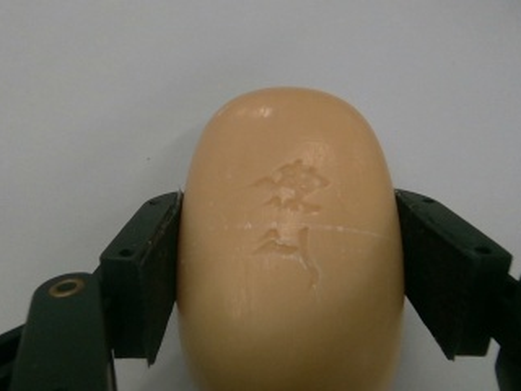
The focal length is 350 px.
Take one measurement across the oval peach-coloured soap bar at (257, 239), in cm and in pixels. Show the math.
Real size ≈ 5.2 cm
Edge pixels: (179, 239), (399, 239)
Size in the image = 399 - 179 = 220 px
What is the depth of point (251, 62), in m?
0.159
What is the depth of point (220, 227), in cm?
7.9
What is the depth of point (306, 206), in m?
0.079
